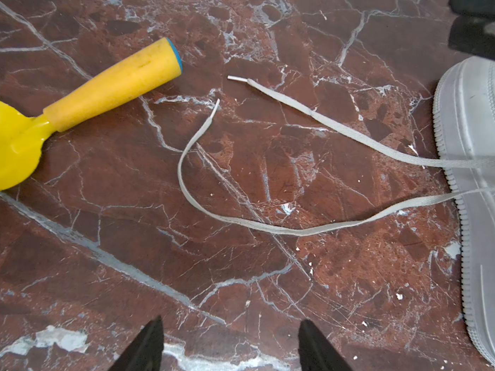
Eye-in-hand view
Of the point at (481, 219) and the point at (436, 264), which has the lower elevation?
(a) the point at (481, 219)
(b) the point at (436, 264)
(b)
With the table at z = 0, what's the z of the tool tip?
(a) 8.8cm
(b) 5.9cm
(a)
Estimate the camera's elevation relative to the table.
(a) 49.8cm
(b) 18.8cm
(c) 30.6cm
(b)
